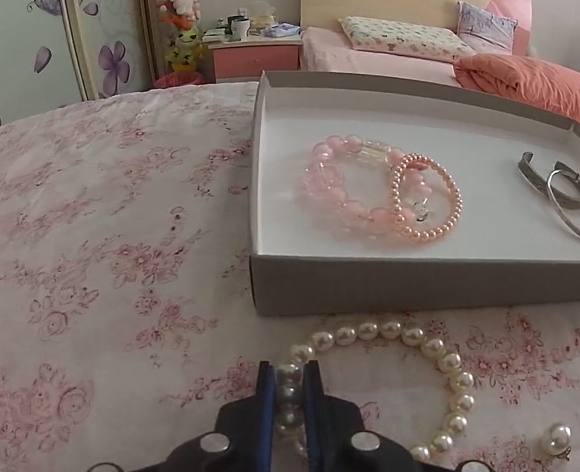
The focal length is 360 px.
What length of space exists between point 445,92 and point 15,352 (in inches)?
13.86

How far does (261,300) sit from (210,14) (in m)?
2.162

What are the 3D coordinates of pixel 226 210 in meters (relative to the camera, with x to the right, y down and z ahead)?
(-0.034, -0.014, 0.192)

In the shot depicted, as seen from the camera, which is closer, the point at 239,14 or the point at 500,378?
the point at 500,378

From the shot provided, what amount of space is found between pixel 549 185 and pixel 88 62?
151.0 centimetres

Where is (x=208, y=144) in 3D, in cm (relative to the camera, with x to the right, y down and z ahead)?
(-5.7, -6.6, 24.7)

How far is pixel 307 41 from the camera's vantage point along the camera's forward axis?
1.637 metres

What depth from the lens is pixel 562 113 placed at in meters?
0.902

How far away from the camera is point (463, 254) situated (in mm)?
170

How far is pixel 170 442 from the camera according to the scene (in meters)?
0.103

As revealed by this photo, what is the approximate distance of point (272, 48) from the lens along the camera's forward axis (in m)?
1.646

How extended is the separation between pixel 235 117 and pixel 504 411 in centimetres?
26.8

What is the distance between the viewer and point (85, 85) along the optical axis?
119.2cm

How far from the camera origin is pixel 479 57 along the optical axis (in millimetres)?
1157

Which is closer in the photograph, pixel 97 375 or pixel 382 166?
pixel 97 375

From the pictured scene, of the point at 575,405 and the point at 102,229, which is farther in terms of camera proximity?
the point at 102,229

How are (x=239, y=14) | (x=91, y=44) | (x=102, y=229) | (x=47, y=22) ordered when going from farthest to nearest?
(x=239, y=14), (x=91, y=44), (x=47, y=22), (x=102, y=229)

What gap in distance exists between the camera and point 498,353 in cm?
13.0

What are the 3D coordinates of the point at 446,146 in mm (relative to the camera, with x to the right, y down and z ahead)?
(119, -72, 253)

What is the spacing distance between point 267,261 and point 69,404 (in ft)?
0.317

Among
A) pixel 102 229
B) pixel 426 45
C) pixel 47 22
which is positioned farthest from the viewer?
pixel 426 45

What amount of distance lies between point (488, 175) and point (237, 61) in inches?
68.49

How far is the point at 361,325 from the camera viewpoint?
13.9 cm
